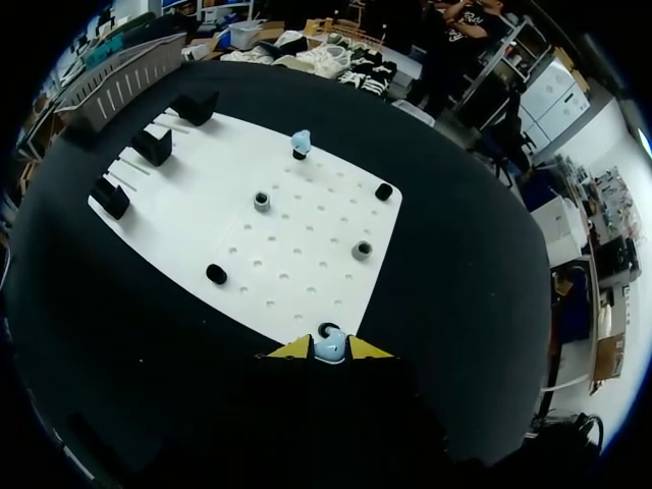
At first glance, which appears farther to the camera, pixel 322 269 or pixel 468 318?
pixel 468 318

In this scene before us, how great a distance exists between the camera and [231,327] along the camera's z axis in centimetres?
12.8

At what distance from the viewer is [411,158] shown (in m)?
0.22

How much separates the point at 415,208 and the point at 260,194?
0.14m

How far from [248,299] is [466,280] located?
7.86 inches

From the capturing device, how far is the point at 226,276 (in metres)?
0.13

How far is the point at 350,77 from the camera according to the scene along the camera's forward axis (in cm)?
58.1

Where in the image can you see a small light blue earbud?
(328,343)

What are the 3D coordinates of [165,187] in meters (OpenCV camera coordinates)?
(-0.140, -0.058, 0.137)

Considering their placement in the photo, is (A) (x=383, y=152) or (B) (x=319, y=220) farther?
(A) (x=383, y=152)

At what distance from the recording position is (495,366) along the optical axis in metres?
0.17

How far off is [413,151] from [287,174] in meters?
0.16

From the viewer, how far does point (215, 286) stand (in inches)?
5.04

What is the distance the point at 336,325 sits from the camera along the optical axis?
0.416ft

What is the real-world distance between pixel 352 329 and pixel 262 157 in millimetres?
157

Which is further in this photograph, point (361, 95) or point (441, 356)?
point (361, 95)

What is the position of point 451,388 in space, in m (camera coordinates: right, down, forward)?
(0.112, 0.123, 0.148)

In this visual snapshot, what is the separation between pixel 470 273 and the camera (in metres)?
0.19
